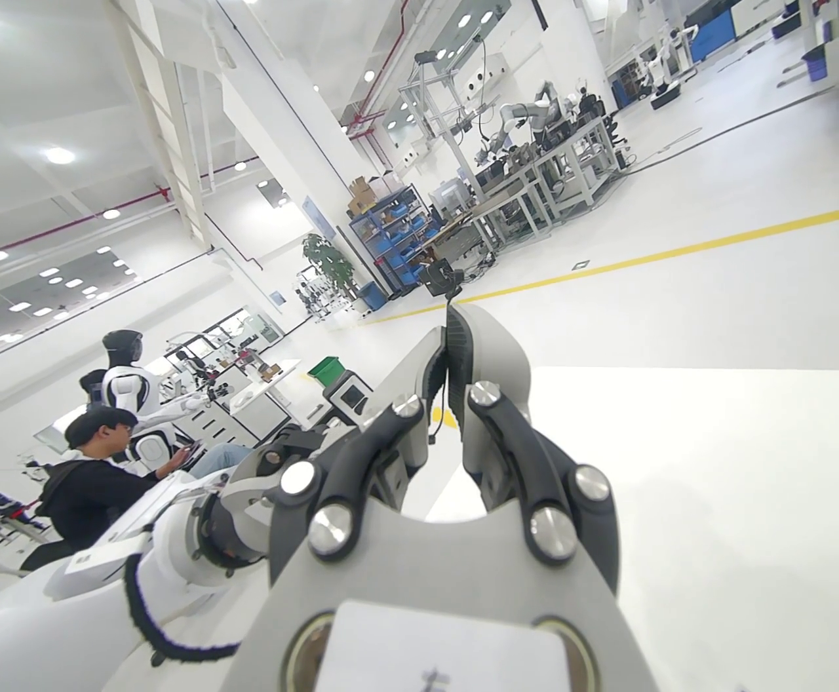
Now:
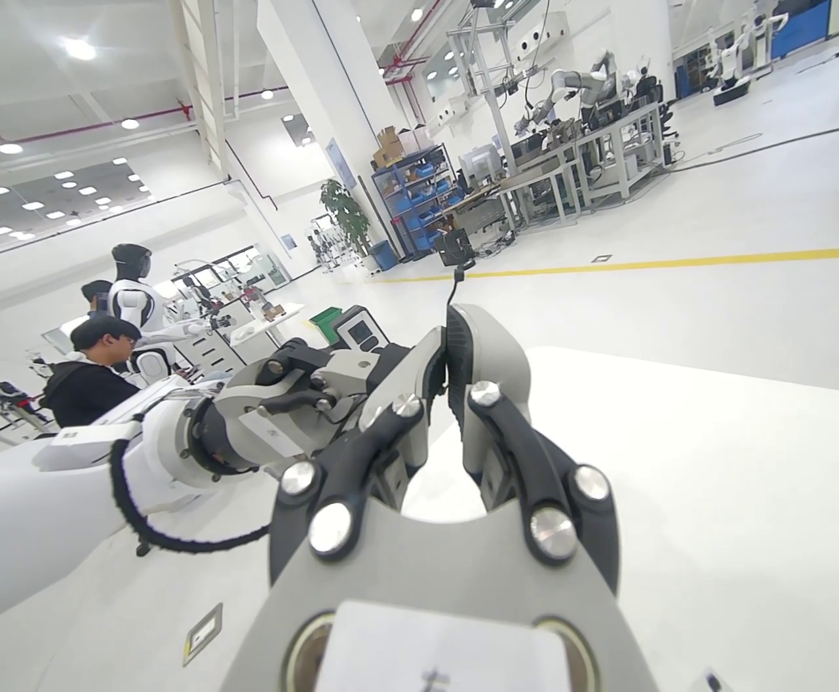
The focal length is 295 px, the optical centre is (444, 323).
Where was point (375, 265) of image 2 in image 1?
[366, 307]
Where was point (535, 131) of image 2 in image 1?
[495, 158]
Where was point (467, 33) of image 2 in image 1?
[417, 86]
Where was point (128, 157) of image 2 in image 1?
[112, 245]
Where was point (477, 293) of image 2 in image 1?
hidden
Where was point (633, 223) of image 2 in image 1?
[603, 227]
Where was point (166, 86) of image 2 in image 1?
[143, 174]
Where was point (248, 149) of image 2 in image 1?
[228, 218]
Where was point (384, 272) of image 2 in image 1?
[375, 312]
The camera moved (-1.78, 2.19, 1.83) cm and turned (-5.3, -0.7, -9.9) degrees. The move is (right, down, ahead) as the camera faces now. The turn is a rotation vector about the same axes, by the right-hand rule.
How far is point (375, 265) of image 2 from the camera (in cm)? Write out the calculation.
Same point in image 1: (366, 307)
Lens distortion: small
Without the rotation = (366, 307) rotated by (5.3, 0.7, 9.9) degrees = (375, 267)
Shift in y = 267 − 265 = 2 px, too small to triangulate
Depth ≈ 511.7 cm
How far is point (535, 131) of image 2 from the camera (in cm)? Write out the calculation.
Same point in image 1: (495, 158)
Lens distortion: small
Without the rotation = (495, 158) rotated by (5.3, 0.7, 9.9) degrees = (534, 132)
Shift in x = 534 − 535 = -1 px, too small to triangulate
Depth ≈ 364.8 cm
